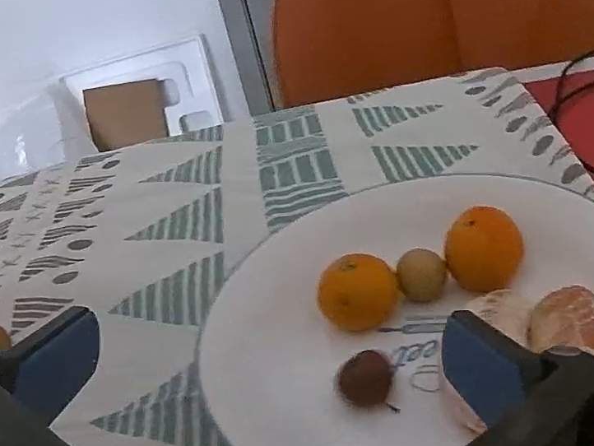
**Question:** Given that the small dark red fruit at (365, 377) won't move, must the white plate at (561, 213) go left or right to reach it?
**Answer:** left

**Question:** Would the gripper, opening to 6 cm, be too small for the small dark red fruit at (365, 377)? Write 1 for yes and 0 for no.
**Answer:** 0

**Question:** From the white plate at (561, 213), is the small dark red fruit at (365, 377) down or up in the frame?
**Answer:** down

**Question:** Considering only the image's vertical axis, to reach the small greenish-brown fruit at (419, 272), which way does the small dark red fruit at (365, 377) need to move?
**Answer:** up

**Question:** Moving the small greenish-brown fruit at (419, 272) toward the white plate at (561, 213): is that a move to the left or to the right in this view?
**Answer:** right

